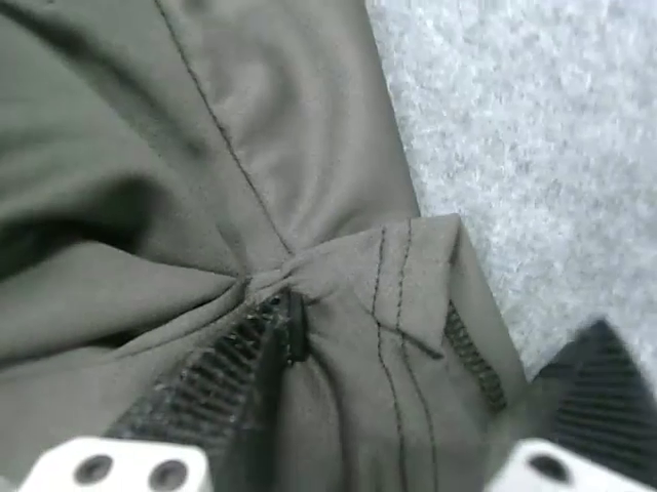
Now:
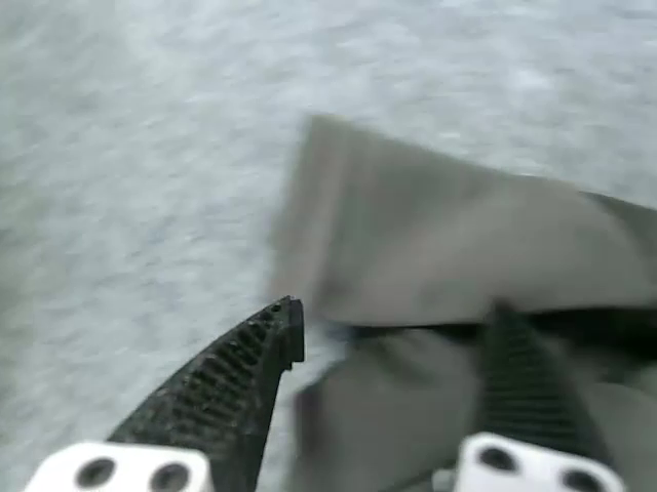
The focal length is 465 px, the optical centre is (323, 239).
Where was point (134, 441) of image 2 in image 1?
on the gripper
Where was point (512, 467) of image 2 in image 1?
on the gripper
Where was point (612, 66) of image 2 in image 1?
out of view
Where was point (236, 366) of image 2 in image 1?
on the gripper
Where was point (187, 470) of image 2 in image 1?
on the gripper
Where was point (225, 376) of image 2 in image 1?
on the gripper
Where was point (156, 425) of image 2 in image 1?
on the gripper
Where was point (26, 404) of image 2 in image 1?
hidden
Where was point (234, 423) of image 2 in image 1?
on the gripper
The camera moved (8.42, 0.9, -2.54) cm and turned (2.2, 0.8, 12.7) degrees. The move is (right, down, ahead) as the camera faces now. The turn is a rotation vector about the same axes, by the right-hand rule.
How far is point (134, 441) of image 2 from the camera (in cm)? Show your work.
Same point in image 1: it moves with the camera, so can't triangulate
Estimated depth ≈ 8.0 cm
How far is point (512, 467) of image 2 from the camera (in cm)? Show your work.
Same point in image 1: it moves with the camera, so can't triangulate
Estimated depth ≈ 7.2 cm
